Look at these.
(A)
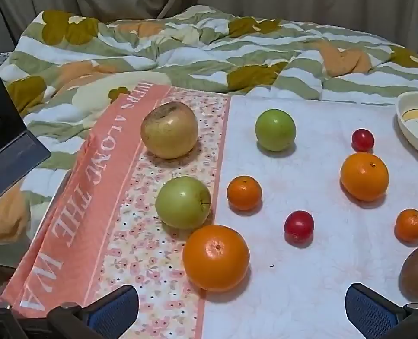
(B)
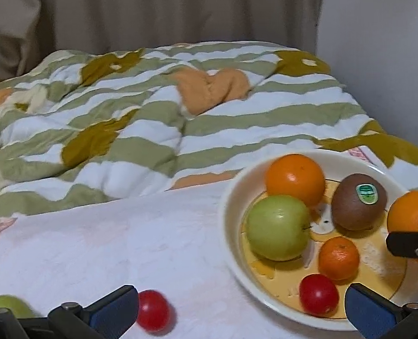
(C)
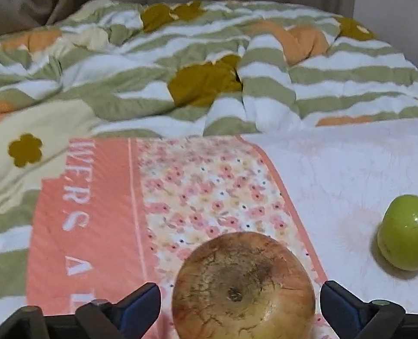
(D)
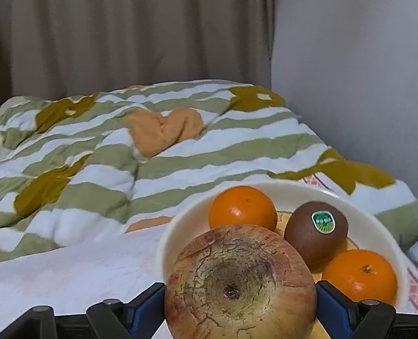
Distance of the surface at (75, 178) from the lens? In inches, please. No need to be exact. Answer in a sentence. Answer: That's 25 inches.
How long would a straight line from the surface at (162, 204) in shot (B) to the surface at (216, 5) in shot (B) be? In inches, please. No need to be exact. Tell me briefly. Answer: roughly 47 inches
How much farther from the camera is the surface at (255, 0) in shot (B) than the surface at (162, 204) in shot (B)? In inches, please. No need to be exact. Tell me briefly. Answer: About 37 inches.
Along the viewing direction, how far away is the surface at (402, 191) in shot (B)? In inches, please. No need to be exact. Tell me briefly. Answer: Depth: 11 inches.
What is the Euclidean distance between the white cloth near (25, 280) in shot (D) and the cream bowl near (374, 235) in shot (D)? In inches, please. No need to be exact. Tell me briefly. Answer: About 13 inches.
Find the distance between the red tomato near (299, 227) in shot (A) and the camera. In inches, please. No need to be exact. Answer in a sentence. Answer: The camera is 12 inches from the red tomato near (299, 227) in shot (A).
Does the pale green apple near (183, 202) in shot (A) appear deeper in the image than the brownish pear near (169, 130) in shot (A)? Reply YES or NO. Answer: NO
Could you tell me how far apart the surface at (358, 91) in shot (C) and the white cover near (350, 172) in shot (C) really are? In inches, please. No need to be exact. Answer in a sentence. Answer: I'd say 22 inches.
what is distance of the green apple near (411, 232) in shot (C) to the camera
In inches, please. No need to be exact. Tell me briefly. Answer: 7 inches from the camera.
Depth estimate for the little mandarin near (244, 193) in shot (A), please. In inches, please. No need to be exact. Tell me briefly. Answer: Roughly 13 inches.
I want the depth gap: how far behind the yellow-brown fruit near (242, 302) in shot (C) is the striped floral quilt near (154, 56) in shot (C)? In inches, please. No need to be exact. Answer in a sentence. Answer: I'd say 26 inches.
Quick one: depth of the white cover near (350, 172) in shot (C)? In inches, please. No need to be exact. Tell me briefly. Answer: About 10 inches from the camera.
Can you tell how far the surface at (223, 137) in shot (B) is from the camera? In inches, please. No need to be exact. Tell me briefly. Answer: 29 inches.
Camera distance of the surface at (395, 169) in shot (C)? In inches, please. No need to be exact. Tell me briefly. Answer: Somewhere near 11 inches.
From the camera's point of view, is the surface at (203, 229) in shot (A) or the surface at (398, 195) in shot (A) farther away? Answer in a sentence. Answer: That's the surface at (398, 195) in shot (A).
